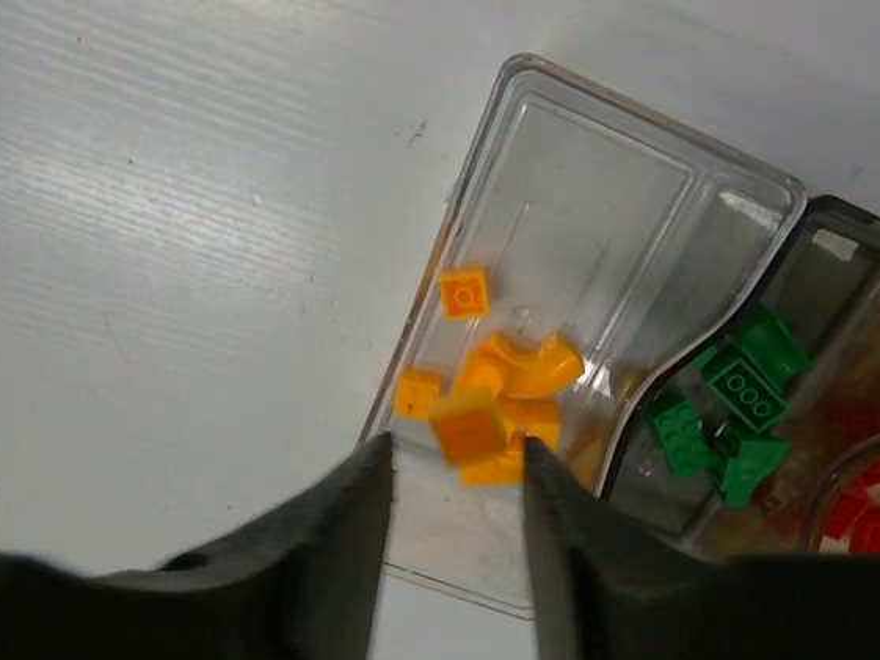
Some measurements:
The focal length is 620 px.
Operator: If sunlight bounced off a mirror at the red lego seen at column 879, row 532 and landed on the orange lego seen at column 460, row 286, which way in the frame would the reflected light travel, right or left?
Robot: Left.
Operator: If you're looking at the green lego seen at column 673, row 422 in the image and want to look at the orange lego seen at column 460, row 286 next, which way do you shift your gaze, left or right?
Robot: Left.
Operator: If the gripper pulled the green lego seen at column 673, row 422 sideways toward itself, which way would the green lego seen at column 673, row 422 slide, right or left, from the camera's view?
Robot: Left.
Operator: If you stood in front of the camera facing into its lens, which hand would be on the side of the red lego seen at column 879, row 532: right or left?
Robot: Left.
